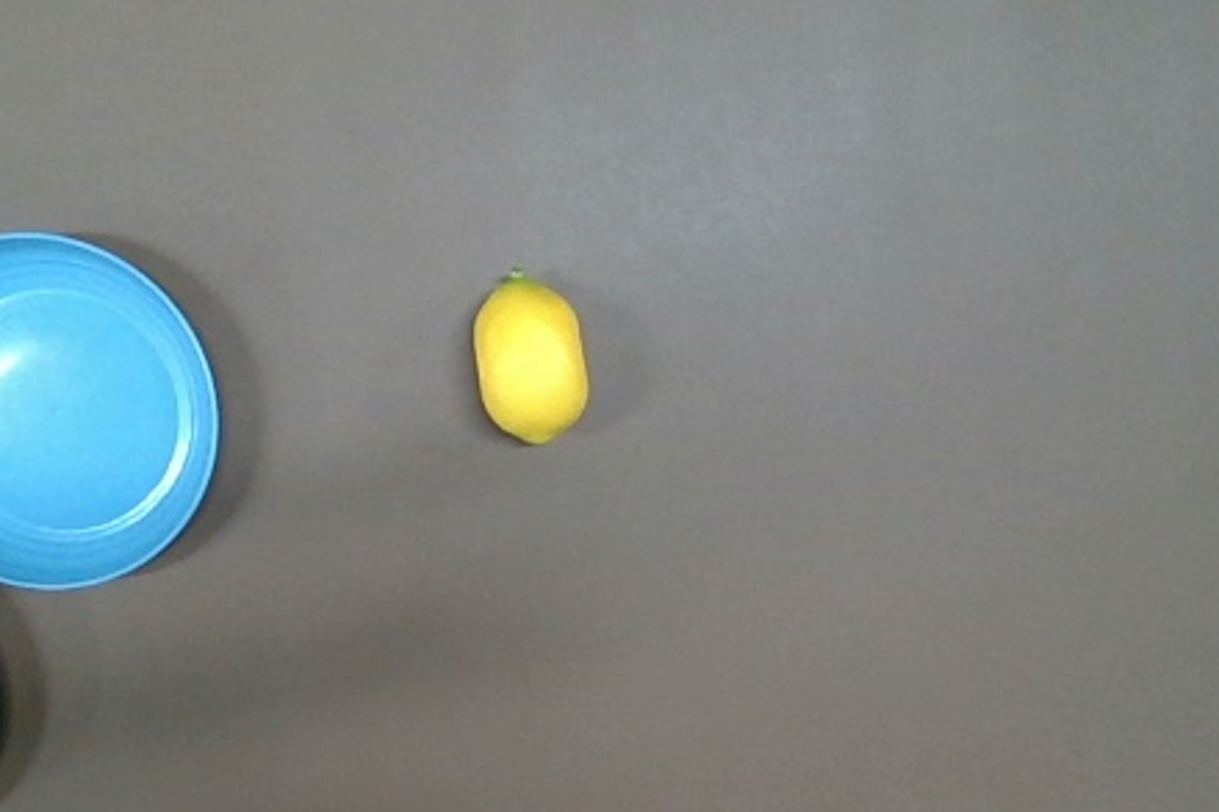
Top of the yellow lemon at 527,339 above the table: 5.9 cm.
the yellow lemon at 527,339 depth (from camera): 55.6 cm.
